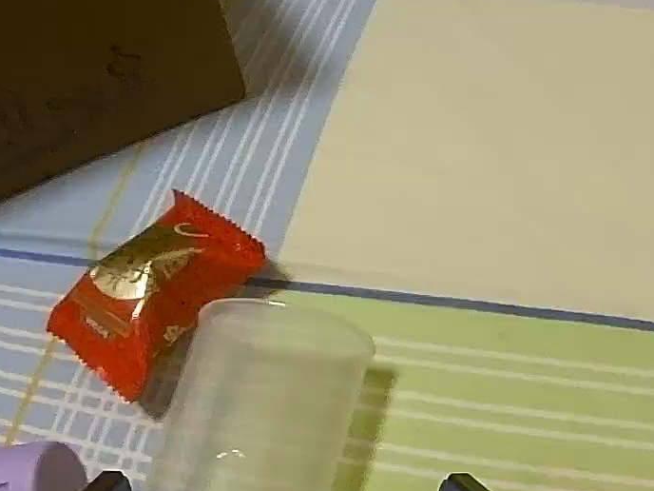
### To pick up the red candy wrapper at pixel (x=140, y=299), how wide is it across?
~36 mm

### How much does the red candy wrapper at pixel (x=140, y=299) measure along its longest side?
~68 mm

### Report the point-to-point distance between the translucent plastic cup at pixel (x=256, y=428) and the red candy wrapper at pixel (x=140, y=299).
~55 mm

